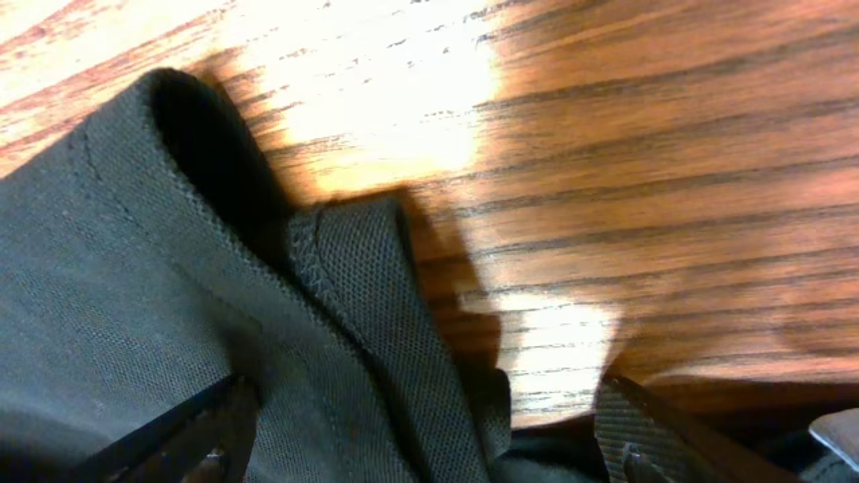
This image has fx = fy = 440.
> how much to nudge the hand left or right for the black soft-fabric garment @ (159, 301)
Measure in meters. Return JSON. Count right as positive.
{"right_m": -0.052}
